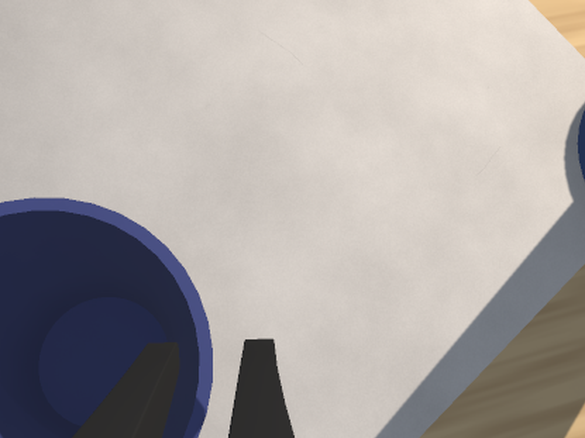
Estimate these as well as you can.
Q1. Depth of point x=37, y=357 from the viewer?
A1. Approximately 24.1 cm

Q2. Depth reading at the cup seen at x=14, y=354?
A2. Approximately 22.0 cm

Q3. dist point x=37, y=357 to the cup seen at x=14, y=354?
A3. Approximately 2.2 cm

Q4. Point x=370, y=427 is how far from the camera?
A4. Approximately 25.8 cm

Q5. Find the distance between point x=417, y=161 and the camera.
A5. Approximately 28.2 cm

